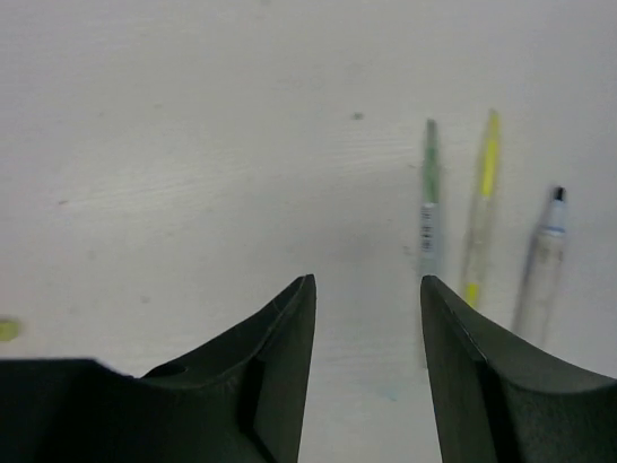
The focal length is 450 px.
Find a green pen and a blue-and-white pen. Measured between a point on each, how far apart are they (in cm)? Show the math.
Green pen: at (429, 197), depth ≈ 24.7 cm
Blue-and-white pen: at (545, 255), depth ≈ 24.8 cm
Offset in the image plane ≈ 7.3 cm
Depth offset = 24.8 − 24.7 = 0.1 cm
Distance = √(offset in the image plane² + depth offset²) = √(7.3² + 0.1²) = 7.3 cm
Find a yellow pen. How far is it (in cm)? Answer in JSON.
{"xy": [484, 202], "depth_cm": 24.6}
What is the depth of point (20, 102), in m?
0.253
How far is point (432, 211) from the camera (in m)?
0.247
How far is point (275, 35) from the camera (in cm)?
24.9
